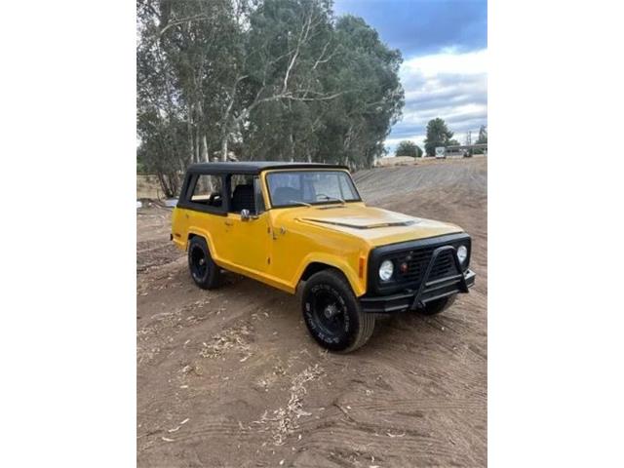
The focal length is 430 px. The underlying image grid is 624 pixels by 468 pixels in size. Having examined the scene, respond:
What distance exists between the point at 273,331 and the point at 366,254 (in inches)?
44.3

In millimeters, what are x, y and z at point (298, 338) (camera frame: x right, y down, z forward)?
(-95, 759, 3117)

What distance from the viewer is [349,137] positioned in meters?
17.3

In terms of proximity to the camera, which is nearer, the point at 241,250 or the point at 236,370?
the point at 236,370

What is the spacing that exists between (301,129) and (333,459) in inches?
492

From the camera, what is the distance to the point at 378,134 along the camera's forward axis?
17000 millimetres

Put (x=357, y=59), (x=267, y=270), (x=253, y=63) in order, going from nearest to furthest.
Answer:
1. (x=267, y=270)
2. (x=357, y=59)
3. (x=253, y=63)

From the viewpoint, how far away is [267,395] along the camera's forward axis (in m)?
2.46

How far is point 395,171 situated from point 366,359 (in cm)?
745

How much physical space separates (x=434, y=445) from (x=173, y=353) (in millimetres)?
1729

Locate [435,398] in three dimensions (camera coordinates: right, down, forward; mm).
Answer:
(699, 932, 2441)

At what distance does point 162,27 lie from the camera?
15.6 ft

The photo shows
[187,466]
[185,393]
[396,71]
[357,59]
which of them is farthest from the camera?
[357,59]

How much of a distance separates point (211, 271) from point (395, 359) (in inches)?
77.4

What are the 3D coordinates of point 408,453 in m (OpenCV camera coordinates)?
(0.45, 1.04, 2.03)

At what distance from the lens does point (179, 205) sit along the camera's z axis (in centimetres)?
447

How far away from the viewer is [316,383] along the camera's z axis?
2566mm

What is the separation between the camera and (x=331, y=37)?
12.7m

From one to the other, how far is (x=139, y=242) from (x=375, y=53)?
14.5ft

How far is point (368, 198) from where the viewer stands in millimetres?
12133

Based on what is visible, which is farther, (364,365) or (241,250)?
(241,250)

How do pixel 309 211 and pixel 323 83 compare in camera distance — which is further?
pixel 323 83

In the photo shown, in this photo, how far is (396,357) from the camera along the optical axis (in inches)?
113
